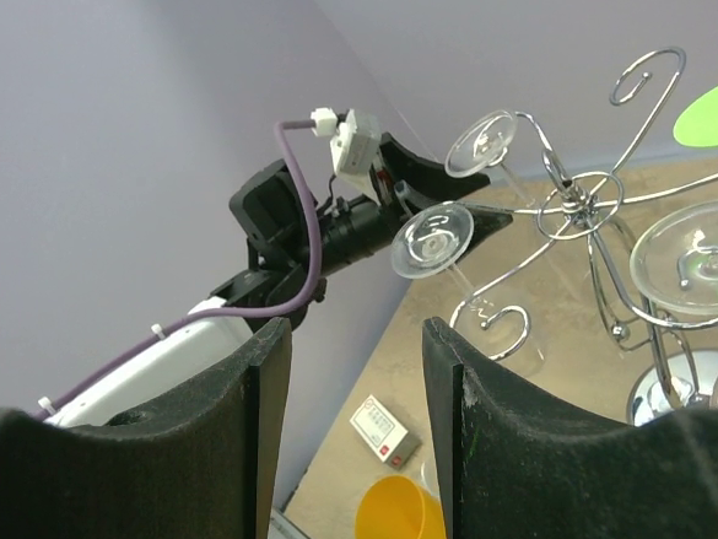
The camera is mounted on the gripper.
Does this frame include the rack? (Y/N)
Y
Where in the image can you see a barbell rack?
not found
